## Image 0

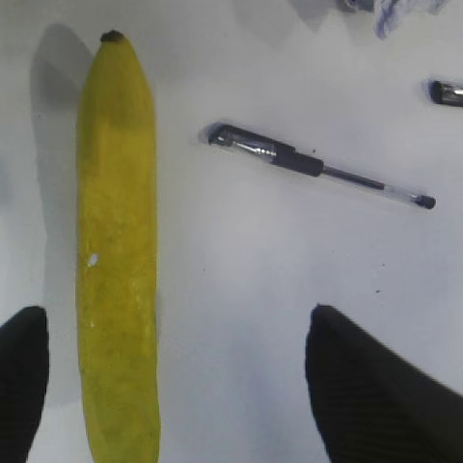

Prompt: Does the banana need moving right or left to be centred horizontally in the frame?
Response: Right.

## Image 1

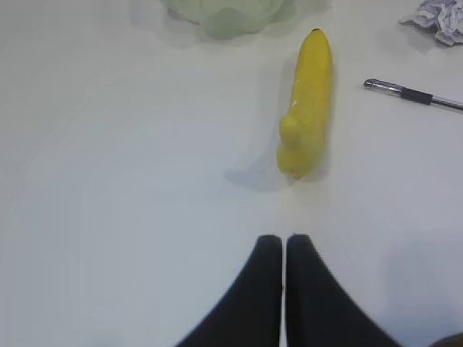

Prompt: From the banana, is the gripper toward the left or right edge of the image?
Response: Left.

